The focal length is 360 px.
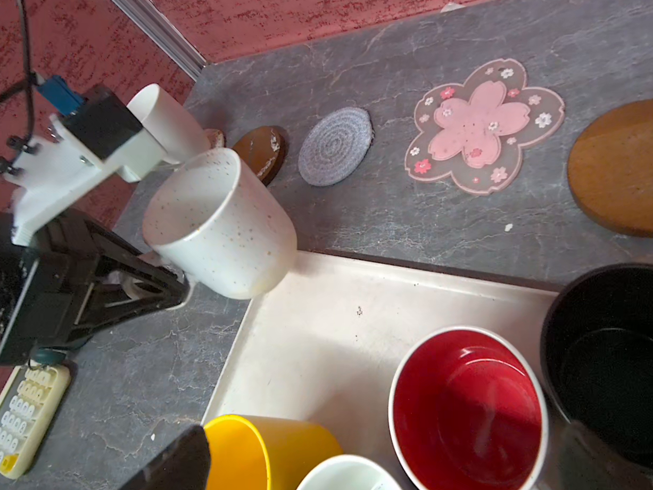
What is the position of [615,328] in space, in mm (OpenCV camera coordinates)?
(187, 51, 206)

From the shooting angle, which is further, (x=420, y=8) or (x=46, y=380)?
(x=46, y=380)

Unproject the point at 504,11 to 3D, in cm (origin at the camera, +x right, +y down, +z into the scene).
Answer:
(20.6, -25.1, 38.7)

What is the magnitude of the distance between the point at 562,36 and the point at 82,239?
1.441 feet

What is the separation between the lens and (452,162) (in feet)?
1.127

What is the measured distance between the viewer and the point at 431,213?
337 mm

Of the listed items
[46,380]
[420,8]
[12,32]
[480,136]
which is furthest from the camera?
[12,32]

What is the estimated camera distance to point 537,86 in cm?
32.6

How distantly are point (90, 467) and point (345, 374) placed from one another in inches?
13.61

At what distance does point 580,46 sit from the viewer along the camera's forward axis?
12.40 inches

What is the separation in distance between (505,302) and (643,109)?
0.592ft

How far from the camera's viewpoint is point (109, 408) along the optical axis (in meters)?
0.485

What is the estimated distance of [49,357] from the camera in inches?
21.91

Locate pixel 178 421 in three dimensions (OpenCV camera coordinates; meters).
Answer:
(-0.155, 0.176, 0.413)

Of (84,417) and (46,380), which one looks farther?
(46,380)

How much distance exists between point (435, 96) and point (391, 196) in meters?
0.123

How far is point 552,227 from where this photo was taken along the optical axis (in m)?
0.266

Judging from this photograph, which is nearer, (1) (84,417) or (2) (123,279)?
(2) (123,279)

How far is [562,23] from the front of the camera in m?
0.337

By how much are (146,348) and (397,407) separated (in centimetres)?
39.6

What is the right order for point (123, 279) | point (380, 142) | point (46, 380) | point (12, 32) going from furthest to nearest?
1. point (12, 32)
2. point (46, 380)
3. point (380, 142)
4. point (123, 279)

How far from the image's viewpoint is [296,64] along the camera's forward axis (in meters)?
0.589

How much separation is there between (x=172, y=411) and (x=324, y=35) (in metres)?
0.560
